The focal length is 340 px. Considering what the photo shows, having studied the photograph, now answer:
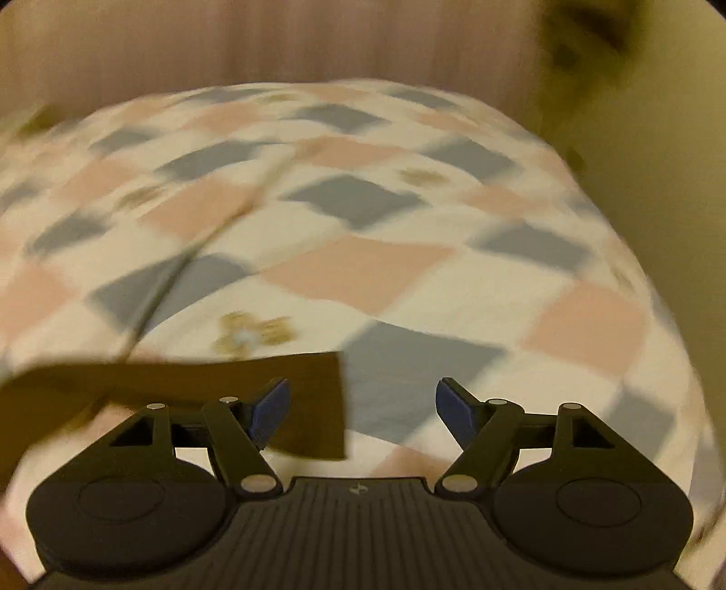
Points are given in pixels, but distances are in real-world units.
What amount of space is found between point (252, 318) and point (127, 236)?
8.63 inches

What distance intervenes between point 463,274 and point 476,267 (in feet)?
0.060

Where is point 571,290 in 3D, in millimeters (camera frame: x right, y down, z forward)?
(236, -26, 335)

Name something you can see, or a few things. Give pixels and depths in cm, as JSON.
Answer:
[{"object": "brown garment", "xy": [313, 400], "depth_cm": 27.3}, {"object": "quilt", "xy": [363, 218], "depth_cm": 42.3}]

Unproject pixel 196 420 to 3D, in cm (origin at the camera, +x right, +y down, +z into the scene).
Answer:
(-4.6, 2.9, 8.2)

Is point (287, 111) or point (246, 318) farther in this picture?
point (287, 111)

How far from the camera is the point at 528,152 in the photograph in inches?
24.35

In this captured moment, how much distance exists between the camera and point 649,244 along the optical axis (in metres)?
1.041

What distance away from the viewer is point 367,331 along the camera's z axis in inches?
12.61

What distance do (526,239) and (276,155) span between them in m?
0.384

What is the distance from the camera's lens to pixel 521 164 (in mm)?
581

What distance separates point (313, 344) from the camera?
306mm

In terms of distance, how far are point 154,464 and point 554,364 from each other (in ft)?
1.050

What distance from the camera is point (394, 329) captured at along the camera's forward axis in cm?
32.3

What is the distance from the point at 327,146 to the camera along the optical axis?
1.709 ft

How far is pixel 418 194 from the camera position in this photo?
1.550 feet

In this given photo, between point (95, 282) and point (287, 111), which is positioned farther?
point (287, 111)

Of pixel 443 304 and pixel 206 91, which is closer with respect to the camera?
pixel 443 304
